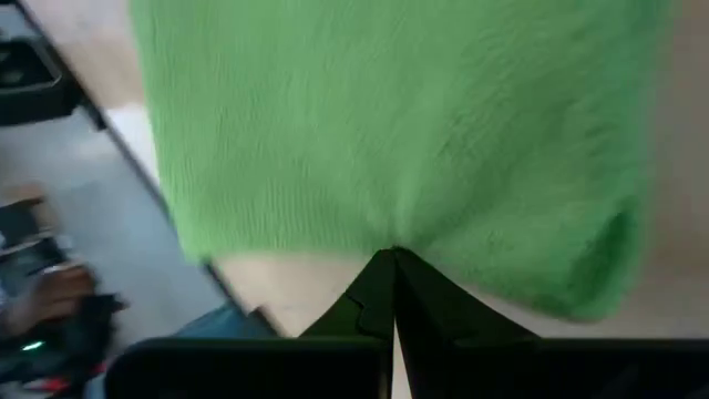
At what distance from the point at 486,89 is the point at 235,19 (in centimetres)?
8.8

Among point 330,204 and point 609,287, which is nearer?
point 609,287

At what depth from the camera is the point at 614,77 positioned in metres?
0.07

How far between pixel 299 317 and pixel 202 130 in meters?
0.10

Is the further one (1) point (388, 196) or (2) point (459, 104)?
(1) point (388, 196)

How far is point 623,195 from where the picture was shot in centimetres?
7.0

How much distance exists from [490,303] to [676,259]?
1.70 inches

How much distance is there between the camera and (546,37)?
0.07 metres

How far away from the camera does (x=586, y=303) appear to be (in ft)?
0.27

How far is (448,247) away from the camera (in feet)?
0.33

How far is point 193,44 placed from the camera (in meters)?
0.13

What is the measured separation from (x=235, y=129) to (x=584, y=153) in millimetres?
114

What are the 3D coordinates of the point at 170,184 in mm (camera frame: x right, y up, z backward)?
(-87, 9, -167)

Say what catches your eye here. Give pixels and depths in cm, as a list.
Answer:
- cloth (400,132): 9.7 cm

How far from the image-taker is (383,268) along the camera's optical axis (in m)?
0.09

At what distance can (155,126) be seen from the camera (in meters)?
0.16

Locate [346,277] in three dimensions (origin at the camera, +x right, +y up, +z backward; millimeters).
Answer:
(-4, -29, -139)

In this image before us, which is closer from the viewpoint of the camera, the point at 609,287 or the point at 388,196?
the point at 609,287
